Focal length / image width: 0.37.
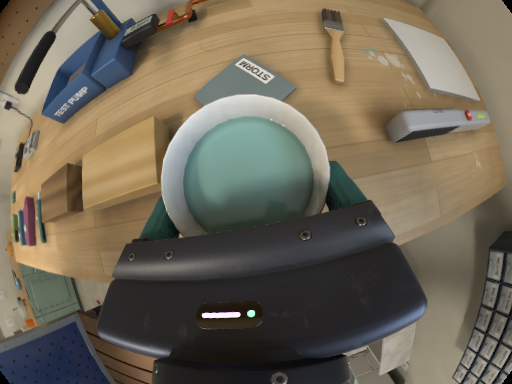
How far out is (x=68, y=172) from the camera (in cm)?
21.7

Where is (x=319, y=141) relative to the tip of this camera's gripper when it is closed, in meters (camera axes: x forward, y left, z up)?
(-0.049, -0.045, 0.011)

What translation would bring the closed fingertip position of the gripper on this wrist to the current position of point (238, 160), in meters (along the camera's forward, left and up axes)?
(-0.021, 0.004, 0.004)

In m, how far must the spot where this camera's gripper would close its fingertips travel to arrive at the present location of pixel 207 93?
0.147

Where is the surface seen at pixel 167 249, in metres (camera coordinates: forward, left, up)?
(0.066, 0.035, -0.023)

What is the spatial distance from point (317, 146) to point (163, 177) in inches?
3.87

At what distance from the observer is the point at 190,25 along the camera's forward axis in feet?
0.848

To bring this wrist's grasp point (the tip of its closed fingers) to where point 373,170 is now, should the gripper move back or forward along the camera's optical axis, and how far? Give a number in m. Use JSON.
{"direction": "forward", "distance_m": 0.051}

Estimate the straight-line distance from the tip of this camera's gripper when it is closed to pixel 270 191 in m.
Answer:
0.035

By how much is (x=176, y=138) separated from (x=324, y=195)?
0.099 meters

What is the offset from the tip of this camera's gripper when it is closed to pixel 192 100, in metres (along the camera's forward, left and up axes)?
(0.084, 0.082, 0.112)

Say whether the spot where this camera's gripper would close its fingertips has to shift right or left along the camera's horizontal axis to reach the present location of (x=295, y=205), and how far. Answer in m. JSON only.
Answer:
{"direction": "right", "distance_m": 0.035}

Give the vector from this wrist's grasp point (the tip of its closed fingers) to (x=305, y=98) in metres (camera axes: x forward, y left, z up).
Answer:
(0.067, -0.073, 0.104)

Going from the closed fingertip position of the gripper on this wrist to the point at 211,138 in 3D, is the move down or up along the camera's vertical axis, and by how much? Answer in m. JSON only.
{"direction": "up", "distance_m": 0.022}

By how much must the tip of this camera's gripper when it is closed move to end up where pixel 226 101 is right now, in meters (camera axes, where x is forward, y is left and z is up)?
(-0.038, 0.011, 0.041)

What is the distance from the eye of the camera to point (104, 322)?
0.039 metres

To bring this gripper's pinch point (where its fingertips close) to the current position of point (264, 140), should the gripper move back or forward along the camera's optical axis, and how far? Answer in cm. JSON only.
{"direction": "back", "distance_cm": 2.1}

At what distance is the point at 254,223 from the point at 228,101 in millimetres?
84

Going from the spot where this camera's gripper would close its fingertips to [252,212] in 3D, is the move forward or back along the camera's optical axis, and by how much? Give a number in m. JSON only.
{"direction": "back", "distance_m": 0.025}

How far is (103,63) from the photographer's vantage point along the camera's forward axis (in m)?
0.202
